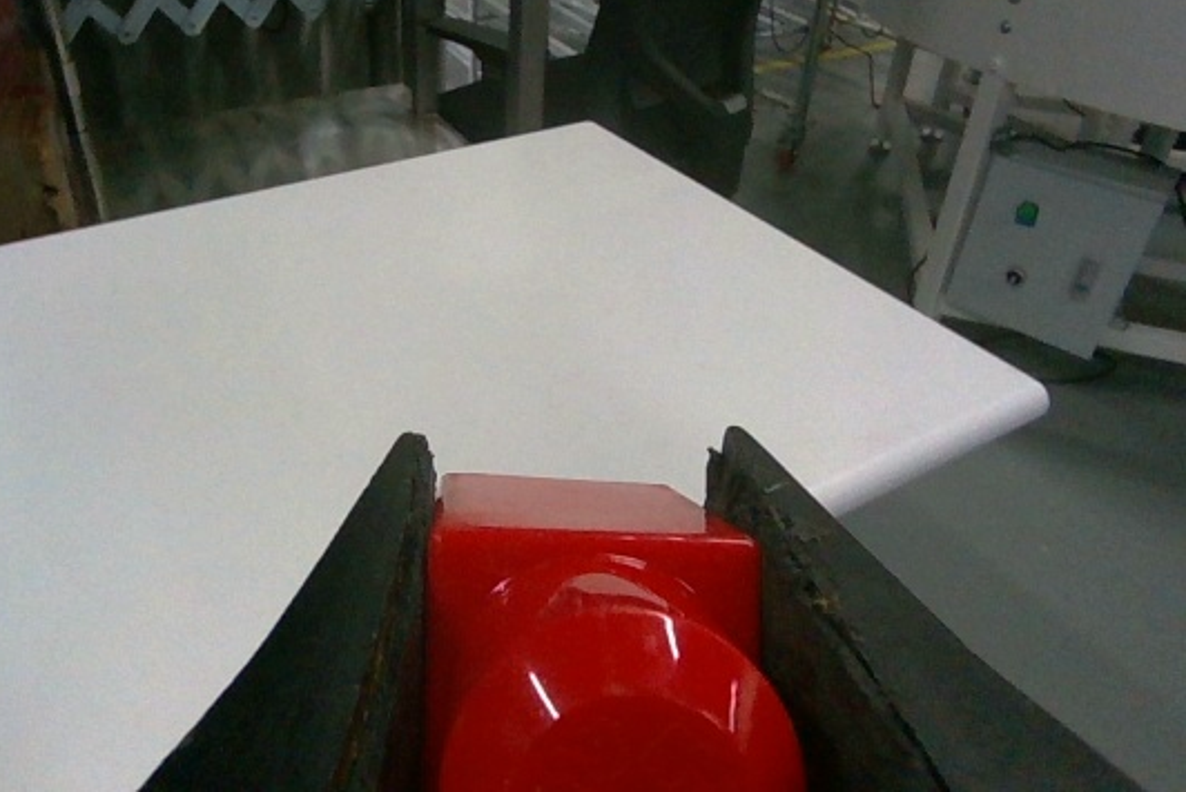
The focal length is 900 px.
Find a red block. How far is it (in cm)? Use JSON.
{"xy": [598, 623], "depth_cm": 7.0}
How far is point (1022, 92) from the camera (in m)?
1.63
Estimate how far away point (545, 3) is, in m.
1.20
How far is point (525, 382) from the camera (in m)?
0.56
